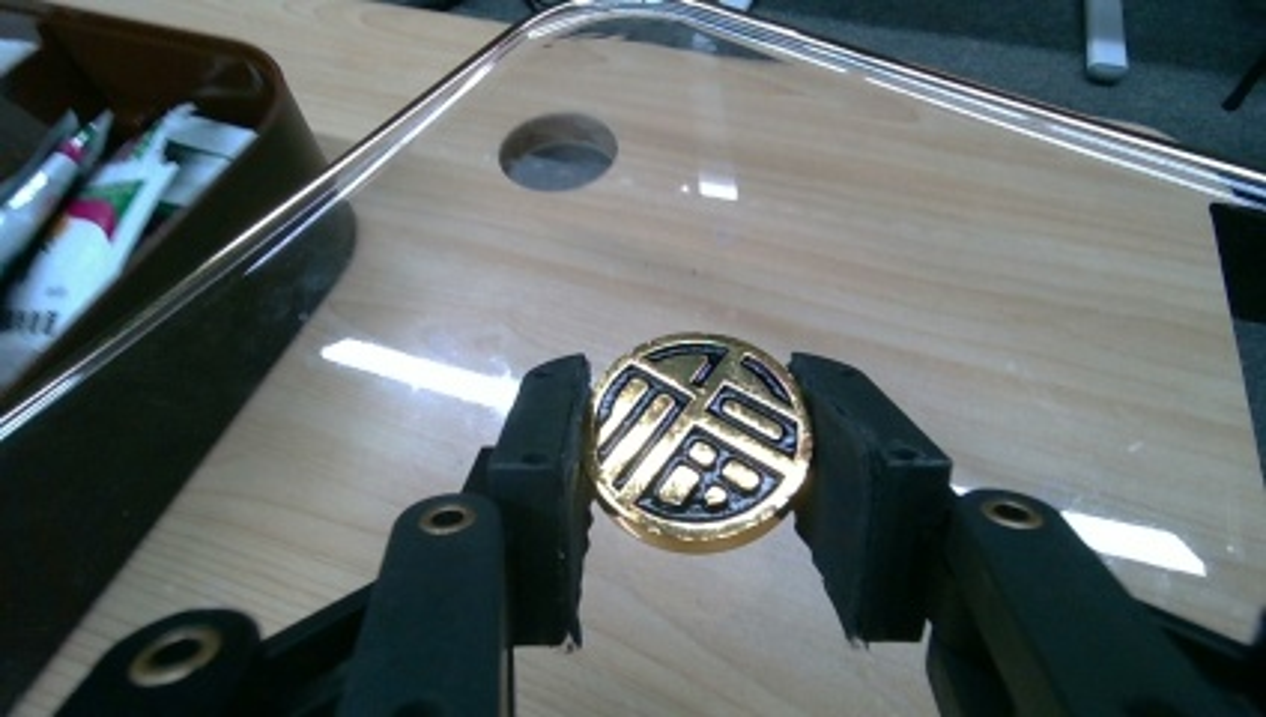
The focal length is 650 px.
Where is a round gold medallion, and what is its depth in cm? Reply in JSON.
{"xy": [700, 443], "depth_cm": 8.6}
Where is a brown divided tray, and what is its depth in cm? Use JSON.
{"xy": [100, 458], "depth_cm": 16.9}
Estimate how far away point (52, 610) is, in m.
0.17
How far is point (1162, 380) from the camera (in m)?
0.21
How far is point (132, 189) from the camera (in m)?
0.20
